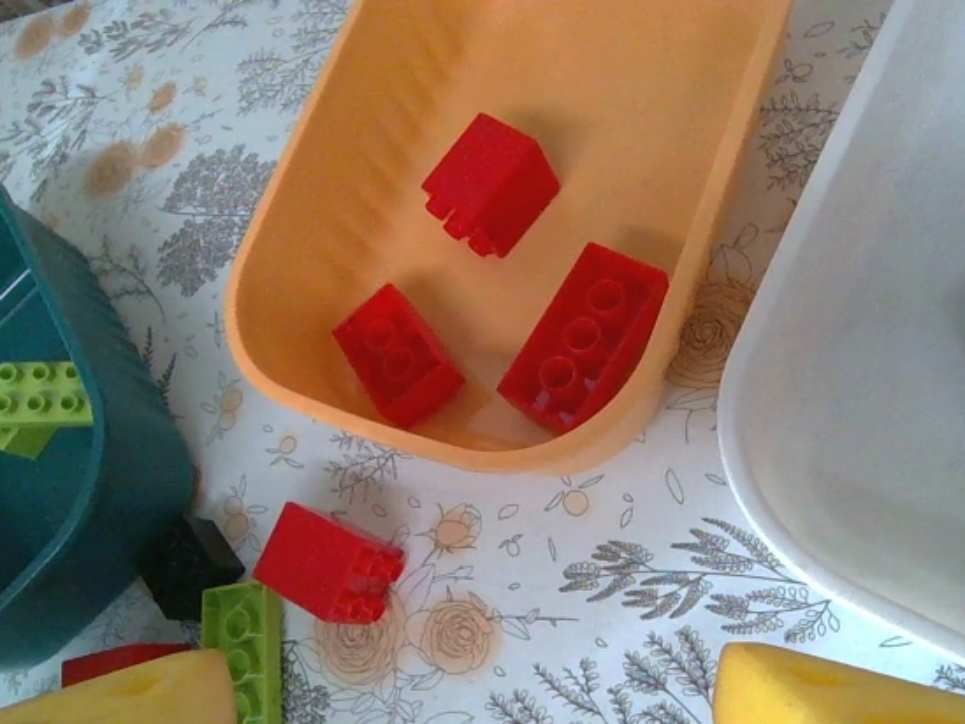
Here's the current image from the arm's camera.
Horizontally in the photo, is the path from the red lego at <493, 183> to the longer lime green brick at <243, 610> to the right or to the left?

left

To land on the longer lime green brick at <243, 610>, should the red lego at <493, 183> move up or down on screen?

down

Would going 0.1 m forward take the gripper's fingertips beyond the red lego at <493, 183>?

no

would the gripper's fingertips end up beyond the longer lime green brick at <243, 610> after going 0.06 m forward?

no

